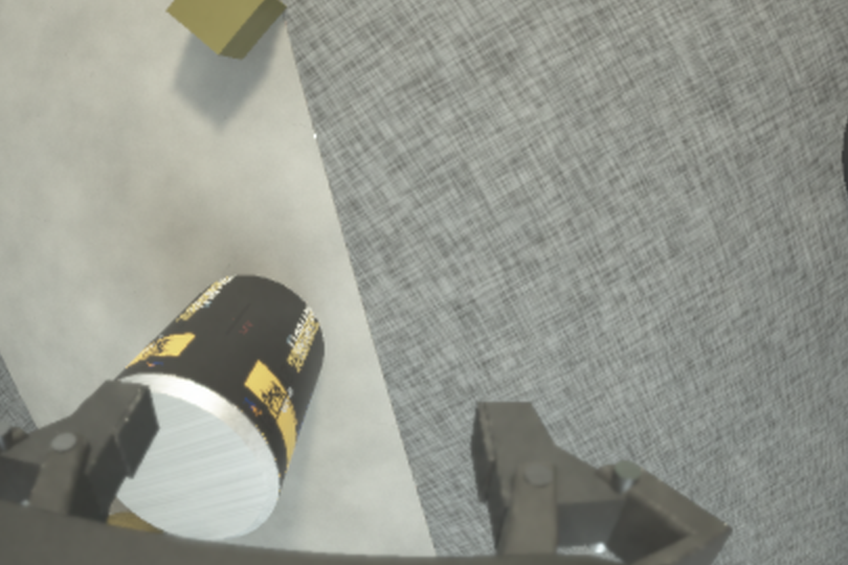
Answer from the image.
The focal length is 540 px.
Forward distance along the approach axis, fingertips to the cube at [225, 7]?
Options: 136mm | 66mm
136mm
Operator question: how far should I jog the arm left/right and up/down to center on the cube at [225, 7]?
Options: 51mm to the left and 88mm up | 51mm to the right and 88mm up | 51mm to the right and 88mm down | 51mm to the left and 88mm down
51mm to the left and 88mm up
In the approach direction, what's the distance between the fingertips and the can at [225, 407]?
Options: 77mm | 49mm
49mm
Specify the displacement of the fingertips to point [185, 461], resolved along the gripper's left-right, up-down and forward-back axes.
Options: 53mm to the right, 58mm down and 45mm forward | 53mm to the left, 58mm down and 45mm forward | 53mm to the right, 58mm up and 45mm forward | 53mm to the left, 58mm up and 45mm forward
53mm to the left, 58mm down and 45mm forward
